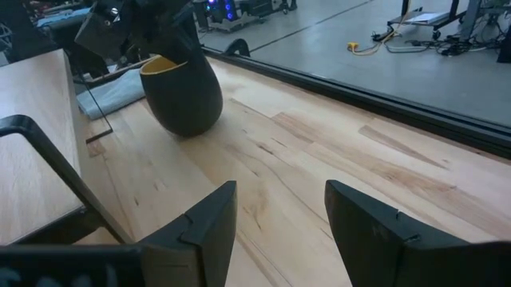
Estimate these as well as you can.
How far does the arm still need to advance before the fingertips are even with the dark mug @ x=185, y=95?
9.8 in
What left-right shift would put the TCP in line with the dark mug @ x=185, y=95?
Left: 4.1 in
